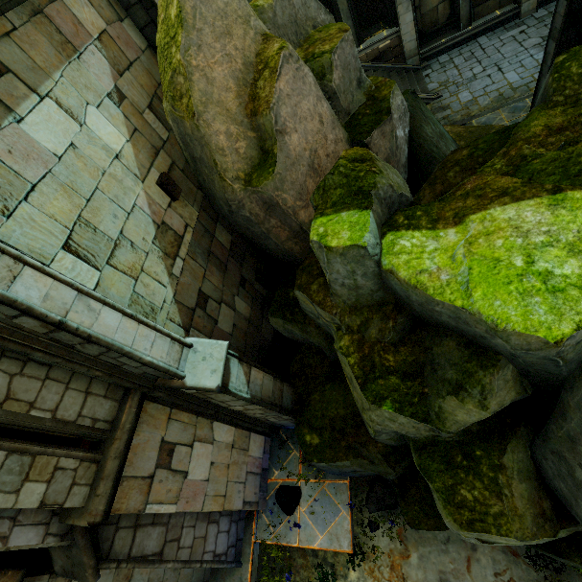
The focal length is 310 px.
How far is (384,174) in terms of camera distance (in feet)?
15.3

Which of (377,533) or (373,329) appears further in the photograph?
(377,533)

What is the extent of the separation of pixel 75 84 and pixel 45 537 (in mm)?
6589

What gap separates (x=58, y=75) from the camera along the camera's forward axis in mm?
4840

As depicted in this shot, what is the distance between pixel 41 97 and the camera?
4.54m

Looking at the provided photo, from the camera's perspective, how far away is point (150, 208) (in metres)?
5.94

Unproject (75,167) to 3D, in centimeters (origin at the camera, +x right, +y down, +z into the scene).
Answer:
(-332, -191, 477)

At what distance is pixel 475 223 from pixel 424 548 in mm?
5850

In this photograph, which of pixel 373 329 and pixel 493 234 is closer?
pixel 493 234

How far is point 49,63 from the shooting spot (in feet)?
15.6

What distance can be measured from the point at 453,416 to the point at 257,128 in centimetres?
551

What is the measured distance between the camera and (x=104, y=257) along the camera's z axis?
488 cm

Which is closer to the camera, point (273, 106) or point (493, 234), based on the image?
point (493, 234)

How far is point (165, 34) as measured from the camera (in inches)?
213

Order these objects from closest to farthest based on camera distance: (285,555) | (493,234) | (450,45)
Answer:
(493,234)
(285,555)
(450,45)

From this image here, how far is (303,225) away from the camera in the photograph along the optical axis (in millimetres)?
5959

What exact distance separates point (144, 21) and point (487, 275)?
27.7ft

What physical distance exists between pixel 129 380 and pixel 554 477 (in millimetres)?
5833

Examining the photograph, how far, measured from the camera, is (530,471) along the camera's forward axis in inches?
163

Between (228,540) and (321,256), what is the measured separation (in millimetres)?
6377

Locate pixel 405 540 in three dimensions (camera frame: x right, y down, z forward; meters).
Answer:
(2.16, 4.70, 5.81)

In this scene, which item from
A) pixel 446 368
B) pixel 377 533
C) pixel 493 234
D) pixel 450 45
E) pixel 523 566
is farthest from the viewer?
pixel 450 45

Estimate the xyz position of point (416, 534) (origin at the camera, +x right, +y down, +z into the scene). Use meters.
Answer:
(2.37, 4.57, 5.78)
